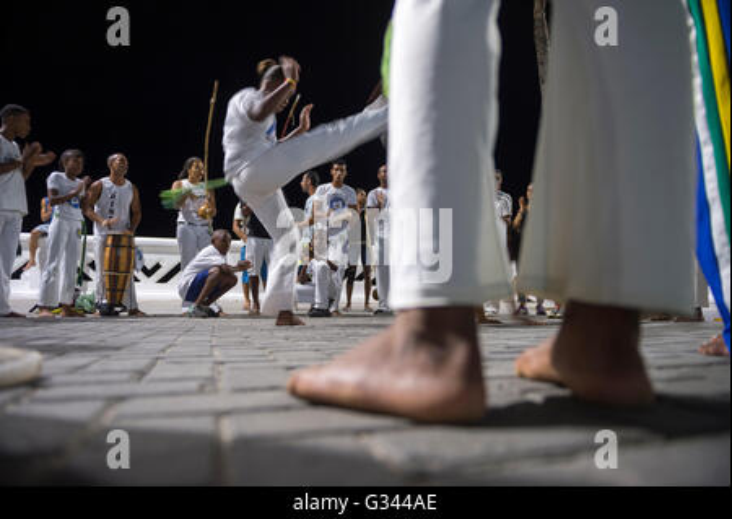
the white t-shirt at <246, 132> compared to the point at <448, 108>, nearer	The point at <448, 108>
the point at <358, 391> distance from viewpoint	195 cm
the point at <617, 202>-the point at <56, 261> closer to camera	The point at <617, 202>
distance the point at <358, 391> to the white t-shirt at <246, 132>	274 cm
